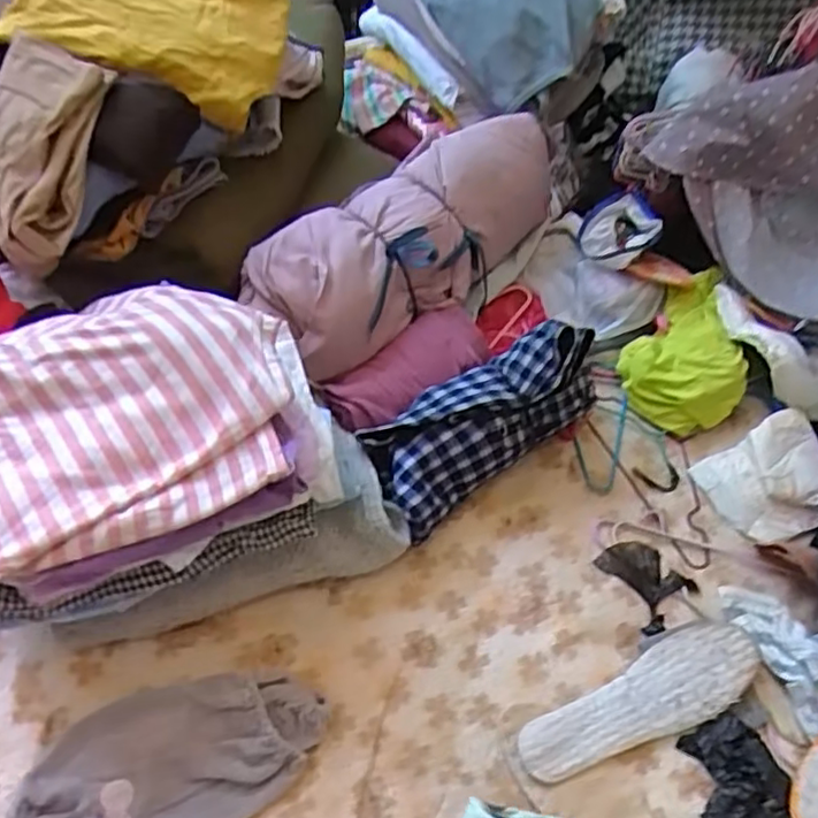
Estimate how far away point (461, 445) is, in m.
0.748
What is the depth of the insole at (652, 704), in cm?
70.0
